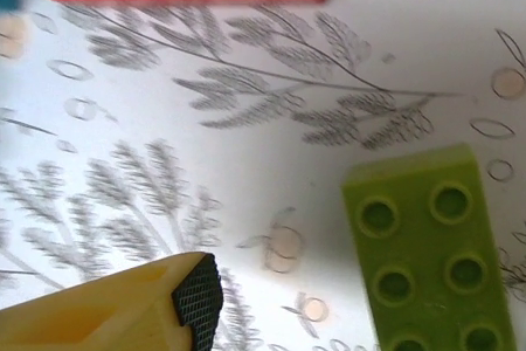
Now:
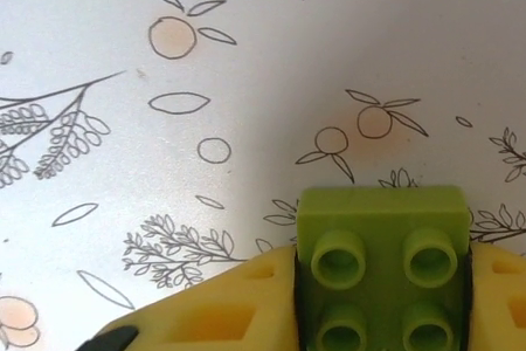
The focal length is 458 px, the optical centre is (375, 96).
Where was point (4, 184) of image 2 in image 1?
[336, 142]
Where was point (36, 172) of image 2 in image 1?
[363, 142]
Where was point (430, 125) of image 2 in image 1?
out of view
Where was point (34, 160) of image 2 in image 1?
[366, 133]
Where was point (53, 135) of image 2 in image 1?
[390, 120]
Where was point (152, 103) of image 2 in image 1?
[473, 122]
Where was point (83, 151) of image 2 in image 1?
[405, 139]
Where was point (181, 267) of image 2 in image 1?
hidden
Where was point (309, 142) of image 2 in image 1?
out of view
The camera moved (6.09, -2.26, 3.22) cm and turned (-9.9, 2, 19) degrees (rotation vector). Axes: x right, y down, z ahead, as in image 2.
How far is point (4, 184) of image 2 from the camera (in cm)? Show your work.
Same point in image 1: (336, 142)
Lens distortion: too large to triangulate
Depth ≈ 9.0 cm
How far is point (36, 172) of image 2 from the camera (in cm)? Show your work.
Same point in image 1: (363, 142)
Lens distortion: small
Corrected for the turn = (363, 142) rotated by (9.9, -2, -19) degrees = (350, 68)
Shift in x = 350 − 36 = 314 px
Pixels from centre = 350 − 375 = -25 px
Depth = (focal length × move right − pixels from centre × move ahead) / shift = (458 × 6.09 − (-25) × 3.22) / 314 = (2789.22 − (-80.5)) / 314 = 2869.72 / 314 = 9.1 cm
